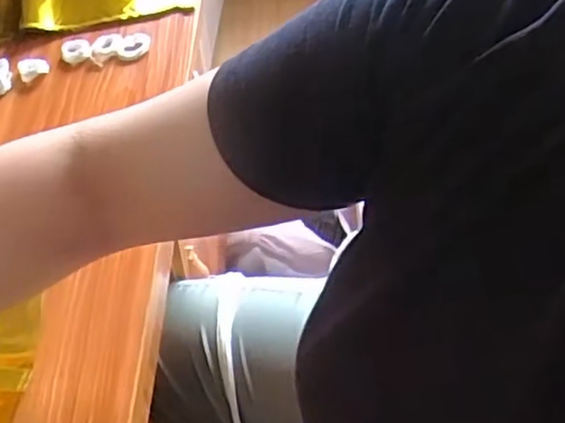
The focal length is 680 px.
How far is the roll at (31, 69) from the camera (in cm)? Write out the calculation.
Edge pixels: (17, 70), (49, 70)
Actual size ≈ 3.3 cm
Size in pixels = 49 - 17 = 32 px
Distance = focal length * actual size / size in pixels = 680 * 3.3 / 32 = 70.1 cm
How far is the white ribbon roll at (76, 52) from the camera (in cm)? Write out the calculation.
Edge pixels: (60, 52), (91, 52)
Actual size ≈ 3.2 cm
Size in pixels = 91 - 60 = 31 px
Distance = focal length * actual size / size in pixels = 680 * 3.2 / 31 = 70.2 cm
